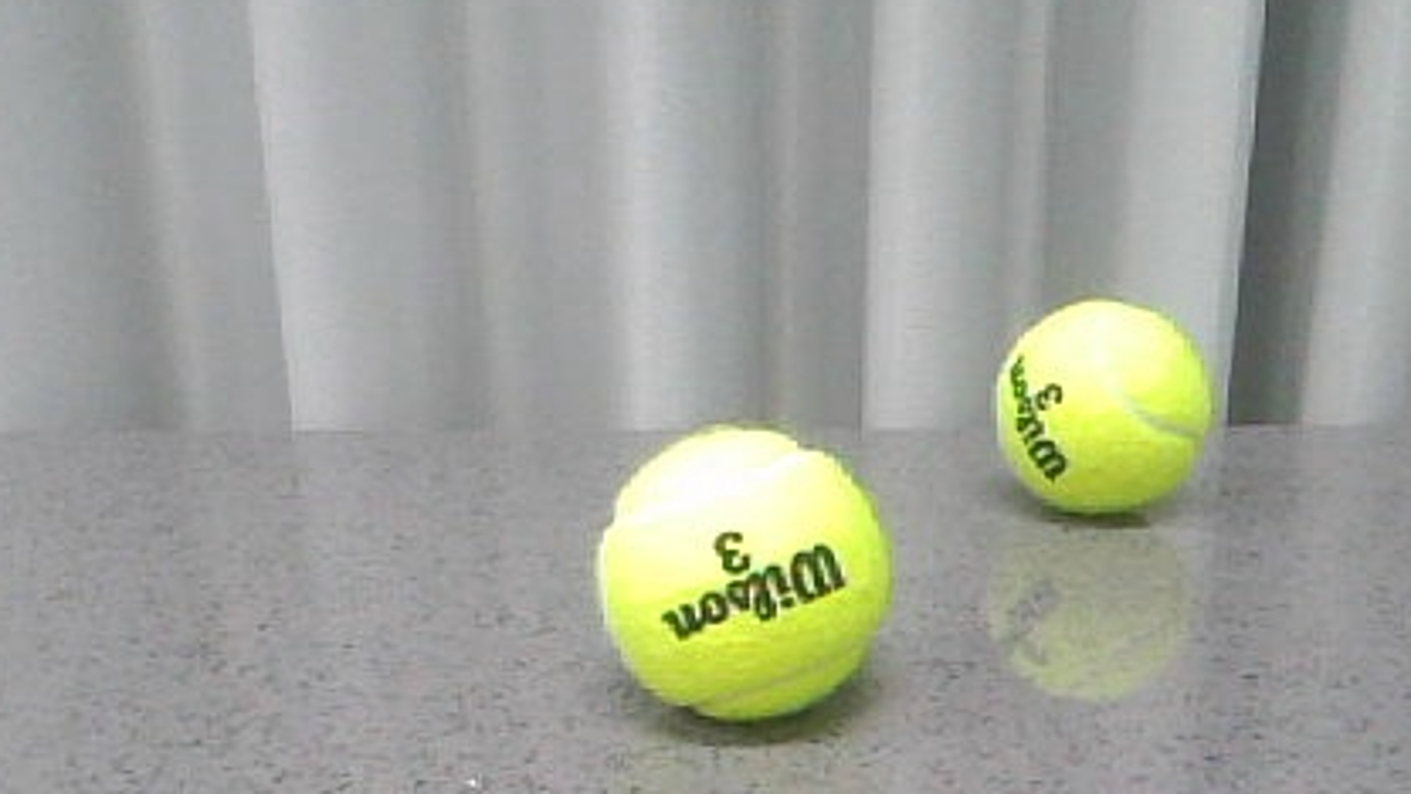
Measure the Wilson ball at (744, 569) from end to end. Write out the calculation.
Actual size ≈ 6.9 cm
Edge pixels: (744, 429), (744, 721)
Size in the image = 721 - 429 = 292 px
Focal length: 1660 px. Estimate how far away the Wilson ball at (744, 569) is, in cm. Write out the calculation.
Distance from the camera = focal length · actual size / size in the image = 1660 · 6.9 / 292 = 39.2 cm
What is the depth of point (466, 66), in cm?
64.0
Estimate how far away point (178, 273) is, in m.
0.67
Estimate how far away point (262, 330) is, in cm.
67.2
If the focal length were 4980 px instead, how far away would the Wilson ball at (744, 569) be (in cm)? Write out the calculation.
Distance from the camera = focal length · actual size / size in the image = 4980 · 6.9 / 292 = 117.7 cm
